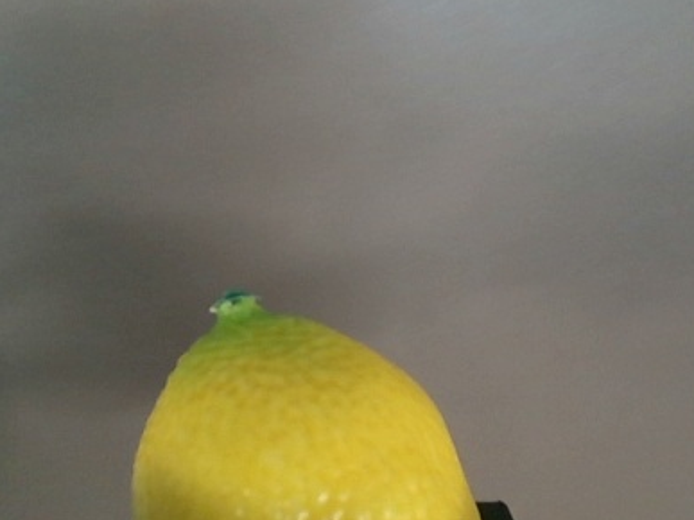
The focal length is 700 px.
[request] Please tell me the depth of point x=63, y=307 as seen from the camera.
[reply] I'd say 28.1cm.
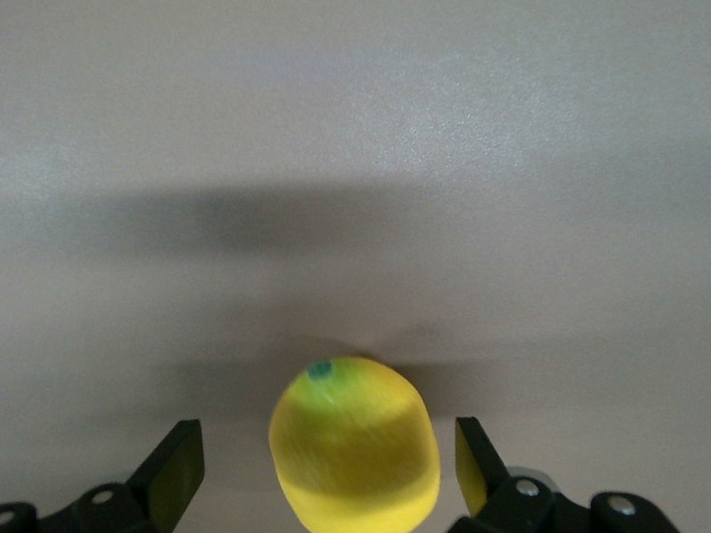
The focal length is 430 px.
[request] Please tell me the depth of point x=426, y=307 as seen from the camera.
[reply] I'd say 18.3cm.
